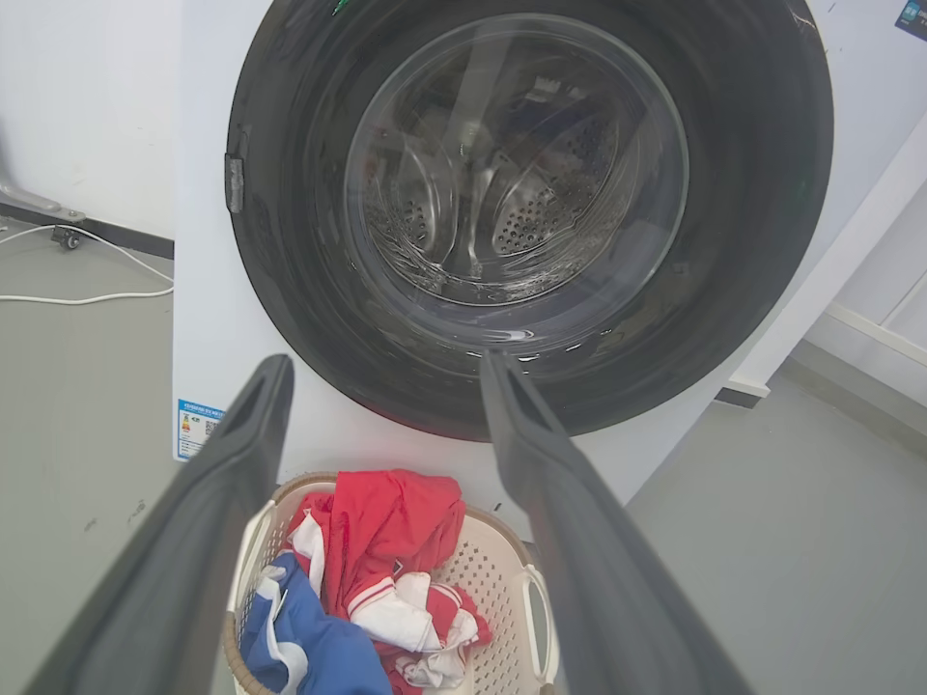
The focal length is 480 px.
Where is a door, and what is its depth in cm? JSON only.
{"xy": [759, 193], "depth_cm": 36.9}
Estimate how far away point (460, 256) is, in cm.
51.8
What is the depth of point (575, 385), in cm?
48.1
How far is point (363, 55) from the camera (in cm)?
36.6
